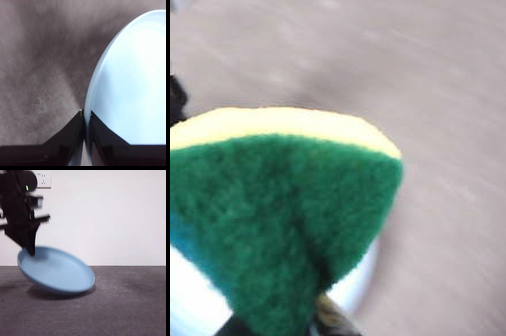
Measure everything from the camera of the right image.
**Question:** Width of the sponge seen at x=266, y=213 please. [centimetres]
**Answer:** 4.5 cm

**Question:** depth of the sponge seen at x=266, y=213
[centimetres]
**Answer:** 9.5 cm

